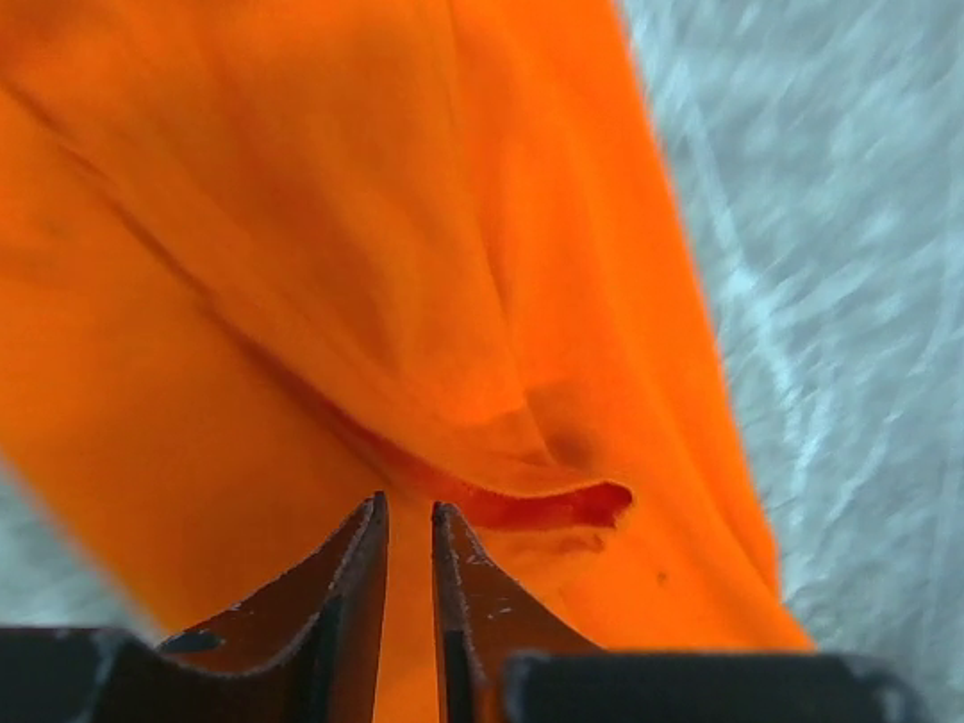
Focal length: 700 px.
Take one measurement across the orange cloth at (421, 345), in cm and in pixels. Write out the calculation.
Actual size ≈ 19.3 cm
Edge pixels: (19, 468), (692, 264)
Apparent size = √((692 − 19)² + (468 − 264)²) = 703 px
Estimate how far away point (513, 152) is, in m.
0.188
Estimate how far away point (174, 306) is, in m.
0.162
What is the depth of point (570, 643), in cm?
7.7
